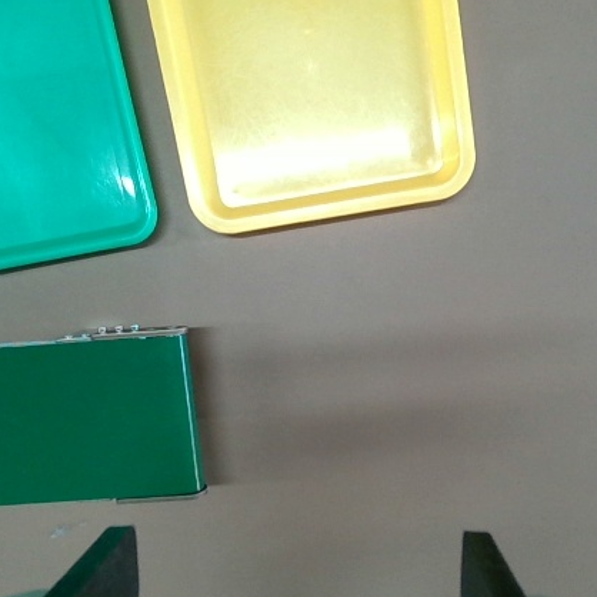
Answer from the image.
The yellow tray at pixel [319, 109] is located 44.4cm from the end effector's fingertips.
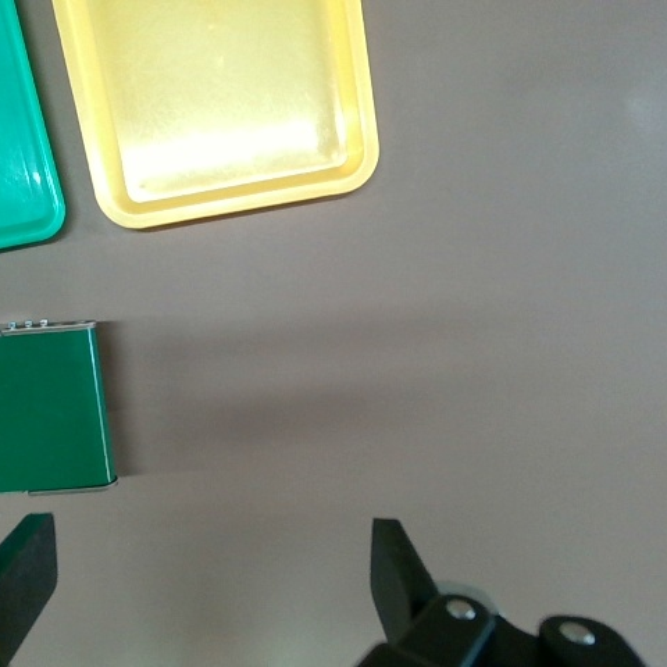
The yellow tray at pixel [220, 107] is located 43.5cm from the end effector's fingertips.
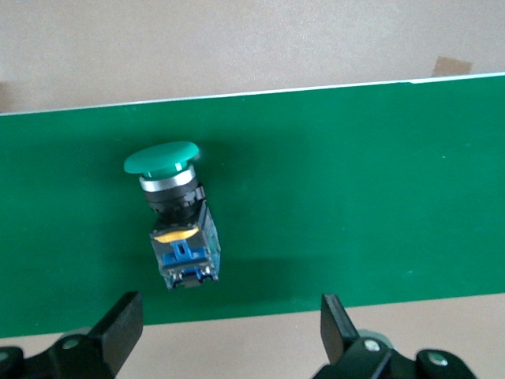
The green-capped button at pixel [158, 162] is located 8.4cm from the end effector's fingertips.
